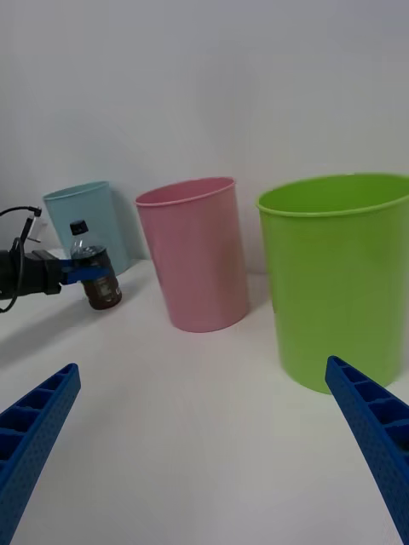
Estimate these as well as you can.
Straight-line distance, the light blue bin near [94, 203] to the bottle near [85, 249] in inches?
6.6
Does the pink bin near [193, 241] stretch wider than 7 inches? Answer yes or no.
no
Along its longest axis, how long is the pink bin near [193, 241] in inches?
9.8
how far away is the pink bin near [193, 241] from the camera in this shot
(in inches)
17.7
